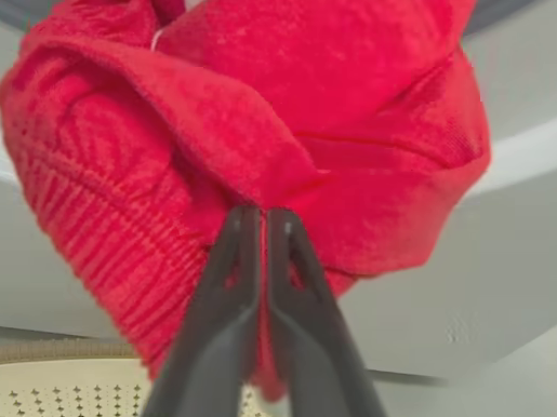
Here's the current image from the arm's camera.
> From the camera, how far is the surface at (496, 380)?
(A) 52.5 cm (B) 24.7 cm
A
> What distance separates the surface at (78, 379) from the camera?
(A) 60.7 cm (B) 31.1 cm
B
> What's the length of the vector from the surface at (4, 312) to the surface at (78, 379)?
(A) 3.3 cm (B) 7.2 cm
B
